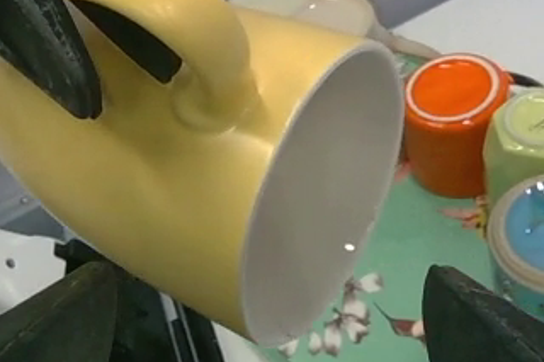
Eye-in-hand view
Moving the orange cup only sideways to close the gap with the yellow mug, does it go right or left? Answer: left
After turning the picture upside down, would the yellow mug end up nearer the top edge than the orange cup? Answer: yes
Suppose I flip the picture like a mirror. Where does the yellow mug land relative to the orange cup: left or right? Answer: right
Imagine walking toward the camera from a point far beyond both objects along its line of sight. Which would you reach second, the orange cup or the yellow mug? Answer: the yellow mug
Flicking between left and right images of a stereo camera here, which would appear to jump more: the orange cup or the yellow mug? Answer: the yellow mug
